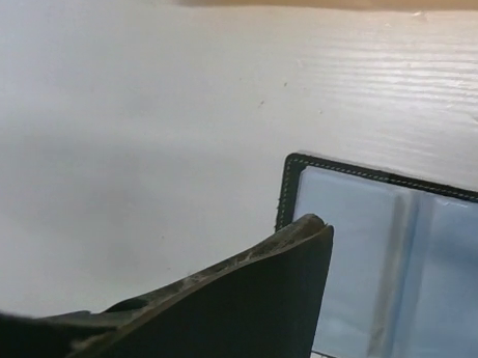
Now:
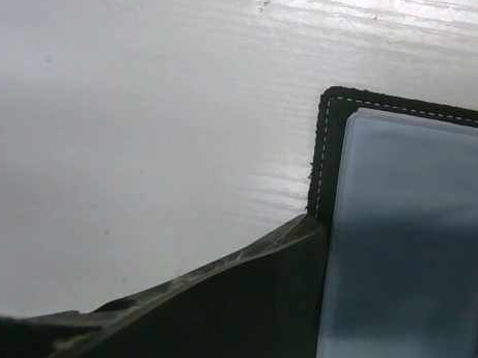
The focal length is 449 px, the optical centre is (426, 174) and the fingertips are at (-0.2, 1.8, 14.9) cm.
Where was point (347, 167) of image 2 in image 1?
[297, 202]
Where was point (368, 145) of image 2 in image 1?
[312, 190]
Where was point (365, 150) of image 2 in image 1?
[310, 193]
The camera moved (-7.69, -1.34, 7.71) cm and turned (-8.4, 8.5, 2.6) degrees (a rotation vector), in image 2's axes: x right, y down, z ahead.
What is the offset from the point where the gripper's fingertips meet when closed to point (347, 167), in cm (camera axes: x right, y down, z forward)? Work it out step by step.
Same point in image 1: (297, 202)
Lens distortion: small
Corrected for the turn = (297, 202) rotated by (8.4, -8.5, -2.6) degrees = (221, 143)
Disparity in x = 221 − 347 = -126 px
Pixels from centre = 221 − 426 = -205 px
Depth = (focal length × move right − pixels from centre × move ahead) ÷ disparity = (449 × (-7.69) − (-205) × 7.71) ÷ (-126) = (-3452.81 − (-1580.55)) ÷ (-126) = -1872.26 ÷ (-126) = 14.9 cm
Right of the camera = (x − centre x) × depth ÷ focal length = (347 − 426) × 14.9 ÷ 449 = -2.6 cm
Down from the camera = (y − centre y) × depth ÷ focal length = (167 − 174) × 14.9 ÷ 449 = -0.2 cm
From the fingertips = (right, down, depth) − fingertips = (-2.6, -0.2, 14.9) − (-0.2, 1.8, 14.9) = (-2.4, -2.0, 0.0) cm
Would the fingertips close on that exact spot? maybe
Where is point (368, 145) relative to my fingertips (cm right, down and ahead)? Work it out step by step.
Same point in image 1: (312, 190)
Lens distortion: small
Corrected for the turn = (312, 190) rotated by (8.4, -8.5, -2.6) degrees = (236, 130)
Disparity in x = 236 − 368 = -132 px
Pixels from centre = 236 − 426 = -190 px
Depth = (focal length × move right − pixels from centre × move ahead) ÷ disparity = (449 × (-7.69) − (-190) × 7.71) ÷ (-132) = (-3452.81 − (-1464.9)) ÷ (-132) = -1987.91 ÷ (-132) = 15.1 cm
Right of the camera = (x − centre x) × depth ÷ focal length = (368 − 426) × 15.1 ÷ 449 = -2.0 cm
Down from the camera = (y − centre y) × depth ÷ focal length = (145 − 174) × 15.1 ÷ 449 = -1.0 cm
From the fingertips = (right, down, depth) − fingertips = (-2.0, -1.0, 15.1) − (-0.2, 1.8, 14.9) = (-1.8, -2.8, 0.2) cm
Would the fingertips close on that exact spot? no
